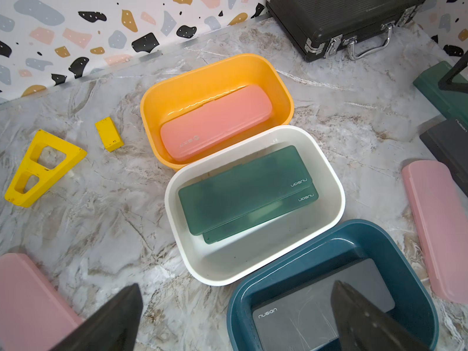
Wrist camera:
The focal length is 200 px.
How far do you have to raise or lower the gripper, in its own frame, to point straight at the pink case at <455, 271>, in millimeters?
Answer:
163mm down
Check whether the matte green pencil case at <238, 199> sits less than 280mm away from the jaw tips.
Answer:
yes
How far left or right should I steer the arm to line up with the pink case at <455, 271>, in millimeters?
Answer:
338mm right
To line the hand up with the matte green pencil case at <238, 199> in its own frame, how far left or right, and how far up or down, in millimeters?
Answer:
3mm right / 64mm down
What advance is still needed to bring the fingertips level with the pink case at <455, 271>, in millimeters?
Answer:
151mm
